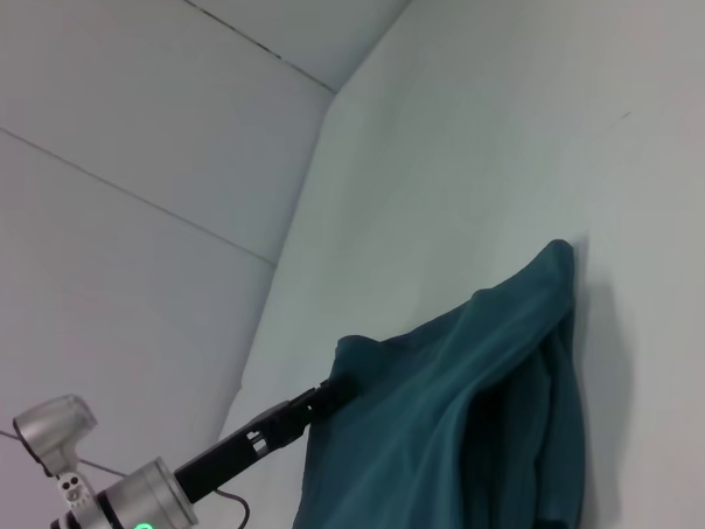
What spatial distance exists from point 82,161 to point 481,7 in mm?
596

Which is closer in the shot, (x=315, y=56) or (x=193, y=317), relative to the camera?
(x=193, y=317)

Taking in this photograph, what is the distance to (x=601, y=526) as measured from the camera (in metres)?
0.323

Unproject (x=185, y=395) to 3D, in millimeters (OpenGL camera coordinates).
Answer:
(-233, -182, -992)

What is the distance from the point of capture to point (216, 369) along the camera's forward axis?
3.370 feet

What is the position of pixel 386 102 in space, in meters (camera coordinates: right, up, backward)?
(0.048, 0.225, -0.984)

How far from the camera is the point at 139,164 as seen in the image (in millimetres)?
1072

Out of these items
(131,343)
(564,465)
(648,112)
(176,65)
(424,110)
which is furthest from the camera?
(176,65)

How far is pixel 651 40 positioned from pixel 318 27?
0.791 meters

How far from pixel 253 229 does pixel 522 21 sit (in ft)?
1.932

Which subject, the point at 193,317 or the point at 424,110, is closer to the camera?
the point at 424,110

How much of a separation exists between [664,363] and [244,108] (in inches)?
38.40

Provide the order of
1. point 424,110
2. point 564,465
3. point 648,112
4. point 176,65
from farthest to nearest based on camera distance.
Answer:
1. point 176,65
2. point 424,110
3. point 648,112
4. point 564,465

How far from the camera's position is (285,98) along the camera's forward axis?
124.7cm

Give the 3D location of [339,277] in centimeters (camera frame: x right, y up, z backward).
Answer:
(-1.6, -1.5, -83.0)

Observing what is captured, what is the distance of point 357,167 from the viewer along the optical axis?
3.178 feet

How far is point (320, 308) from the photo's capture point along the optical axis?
2.755 ft

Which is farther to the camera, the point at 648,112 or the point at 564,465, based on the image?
the point at 648,112

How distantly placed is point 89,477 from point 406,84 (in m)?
0.646

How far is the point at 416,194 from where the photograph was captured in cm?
72.5

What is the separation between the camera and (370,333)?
668mm

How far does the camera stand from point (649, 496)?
307 mm

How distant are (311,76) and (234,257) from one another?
0.379 m
